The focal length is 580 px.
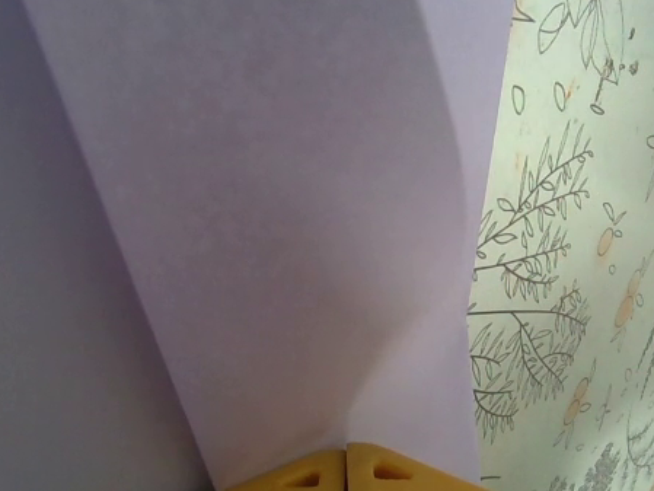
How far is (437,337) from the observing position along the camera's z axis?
0.100m

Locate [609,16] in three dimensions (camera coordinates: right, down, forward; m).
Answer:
(0.058, -0.047, 0.117)

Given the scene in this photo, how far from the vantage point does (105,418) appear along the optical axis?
0.064m

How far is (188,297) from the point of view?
64 mm

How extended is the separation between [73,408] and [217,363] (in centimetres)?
1.7

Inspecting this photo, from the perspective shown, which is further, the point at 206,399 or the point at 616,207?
the point at 616,207

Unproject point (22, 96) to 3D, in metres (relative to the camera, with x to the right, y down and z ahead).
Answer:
(-0.026, -0.013, 0.049)

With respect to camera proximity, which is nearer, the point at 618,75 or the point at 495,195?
the point at 495,195

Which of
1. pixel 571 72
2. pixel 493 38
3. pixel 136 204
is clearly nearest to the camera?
pixel 136 204

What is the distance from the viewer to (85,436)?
0.063m

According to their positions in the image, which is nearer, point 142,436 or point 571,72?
point 142,436

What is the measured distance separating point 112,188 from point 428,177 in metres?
0.047

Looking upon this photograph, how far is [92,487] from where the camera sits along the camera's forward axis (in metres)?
0.065

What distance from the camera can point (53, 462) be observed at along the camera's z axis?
0.200 ft

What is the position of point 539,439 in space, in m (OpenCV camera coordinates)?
(0.062, 0.056, 0.164)

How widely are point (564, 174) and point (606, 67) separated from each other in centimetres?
2.4

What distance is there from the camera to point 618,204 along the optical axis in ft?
0.496

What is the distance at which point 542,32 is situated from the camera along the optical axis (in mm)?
101

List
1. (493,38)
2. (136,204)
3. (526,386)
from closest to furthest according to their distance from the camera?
(136,204), (493,38), (526,386)

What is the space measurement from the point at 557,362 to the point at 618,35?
83 millimetres

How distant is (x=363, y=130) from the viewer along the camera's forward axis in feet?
0.237

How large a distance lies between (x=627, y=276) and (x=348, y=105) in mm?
140
